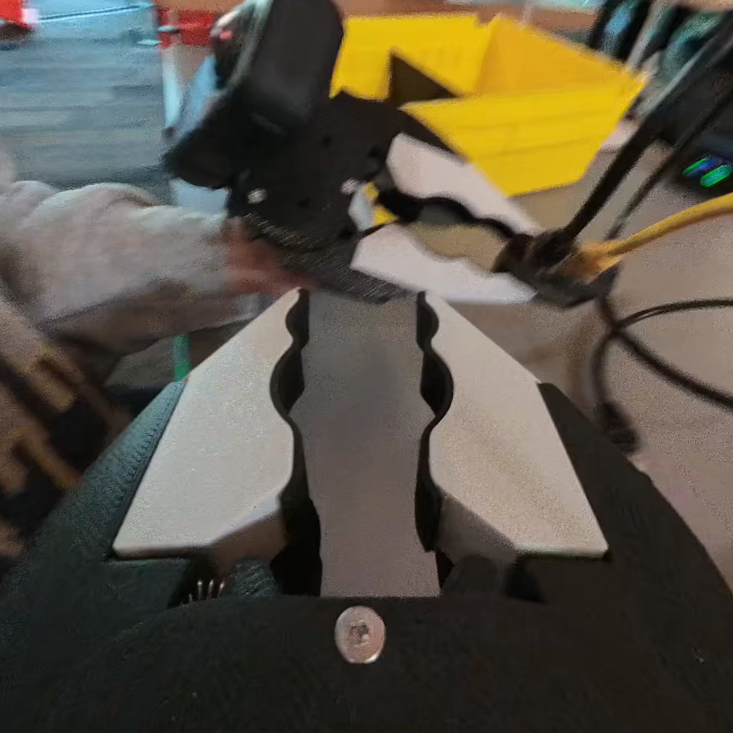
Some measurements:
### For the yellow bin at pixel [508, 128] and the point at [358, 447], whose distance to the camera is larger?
the yellow bin at pixel [508, 128]

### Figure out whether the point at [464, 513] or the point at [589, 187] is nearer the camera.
the point at [464, 513]

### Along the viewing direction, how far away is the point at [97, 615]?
58 millimetres

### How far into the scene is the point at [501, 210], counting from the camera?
214 millimetres

